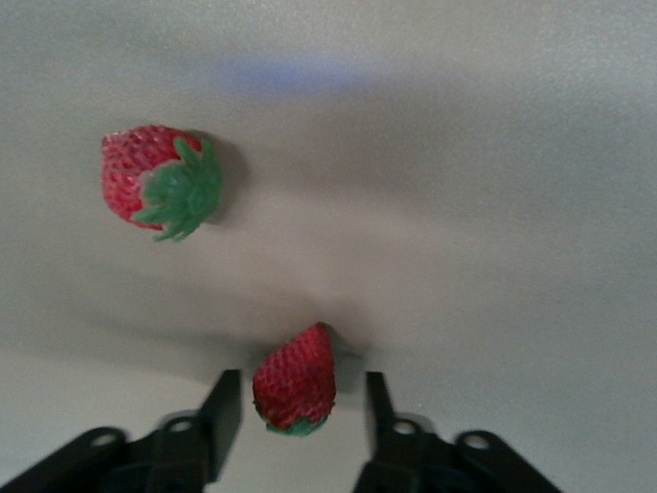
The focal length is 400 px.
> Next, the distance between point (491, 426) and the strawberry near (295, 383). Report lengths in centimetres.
9.5
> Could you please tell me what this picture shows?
The picture shows two red strawberries with green leaves on a pale surface, with a black gripper's jaws at the bottom edge.
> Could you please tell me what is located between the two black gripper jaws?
A strawberry is between the two black gripper jaws.
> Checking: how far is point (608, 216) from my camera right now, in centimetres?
12.7
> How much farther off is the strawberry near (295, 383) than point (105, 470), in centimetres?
3.6
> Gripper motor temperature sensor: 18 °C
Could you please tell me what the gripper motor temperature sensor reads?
The gripper motor temperature sensor reads 18 °C.
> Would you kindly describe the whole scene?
Two red strawberries with green tops rest on a plain, light grey surface, casting soft shadows. Two black gripper jaws reach in from the bottom of the view, one on either side of the lower strawberry. A faint bluish patch of light is visible near the top.
